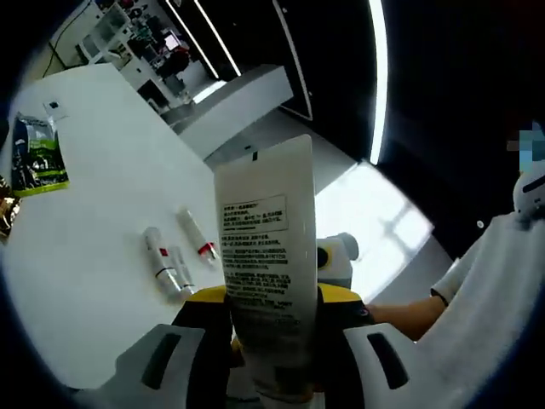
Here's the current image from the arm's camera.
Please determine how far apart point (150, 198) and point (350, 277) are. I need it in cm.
41.2 cm or so.
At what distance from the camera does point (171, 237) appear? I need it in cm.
Close to 33.2 cm.
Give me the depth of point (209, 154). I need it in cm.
302.1 cm, roughly.
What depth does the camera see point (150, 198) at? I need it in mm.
About 339 mm.
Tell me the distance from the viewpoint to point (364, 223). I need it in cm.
236.5 cm.
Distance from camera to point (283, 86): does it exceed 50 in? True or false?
true
